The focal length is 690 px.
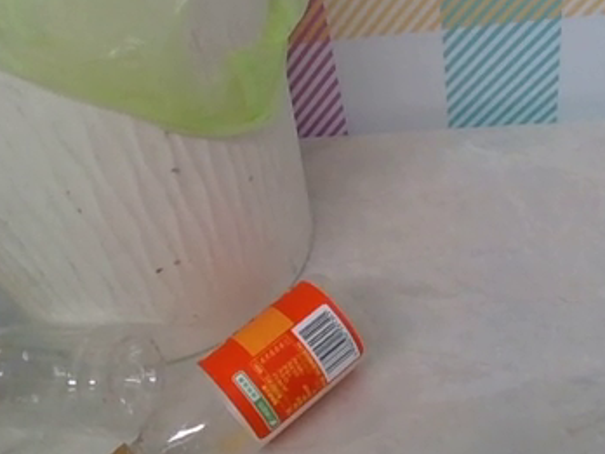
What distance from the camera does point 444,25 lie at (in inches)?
20.94

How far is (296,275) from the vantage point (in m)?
0.469

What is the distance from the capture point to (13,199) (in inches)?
13.32

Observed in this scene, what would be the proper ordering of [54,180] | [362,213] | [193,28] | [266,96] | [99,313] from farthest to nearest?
1. [362,213]
2. [99,313]
3. [266,96]
4. [54,180]
5. [193,28]

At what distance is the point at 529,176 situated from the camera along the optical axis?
50.3cm

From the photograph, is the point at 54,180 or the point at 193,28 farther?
the point at 54,180

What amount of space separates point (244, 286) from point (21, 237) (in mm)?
129

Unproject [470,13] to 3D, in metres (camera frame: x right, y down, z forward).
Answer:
(0.125, -0.158, 0.522)

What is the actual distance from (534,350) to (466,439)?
71mm

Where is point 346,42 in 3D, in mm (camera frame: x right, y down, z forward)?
(36, -144, 557)

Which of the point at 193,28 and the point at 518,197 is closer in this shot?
the point at 193,28

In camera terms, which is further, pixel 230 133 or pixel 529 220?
pixel 529 220

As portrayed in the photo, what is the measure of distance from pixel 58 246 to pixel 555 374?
278 mm

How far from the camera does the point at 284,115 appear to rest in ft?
1.368

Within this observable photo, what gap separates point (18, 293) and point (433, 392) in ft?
0.817

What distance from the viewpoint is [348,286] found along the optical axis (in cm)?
45.7

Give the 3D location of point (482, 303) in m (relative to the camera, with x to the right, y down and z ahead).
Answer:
(0.112, 0.048, 0.420)

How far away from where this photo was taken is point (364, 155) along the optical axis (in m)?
0.566

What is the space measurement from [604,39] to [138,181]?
0.367m

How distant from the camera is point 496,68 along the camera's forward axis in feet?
1.785

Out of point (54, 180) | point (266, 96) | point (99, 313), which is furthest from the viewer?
point (99, 313)

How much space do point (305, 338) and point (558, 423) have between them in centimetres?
14.2

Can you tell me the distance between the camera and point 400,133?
0.580 metres
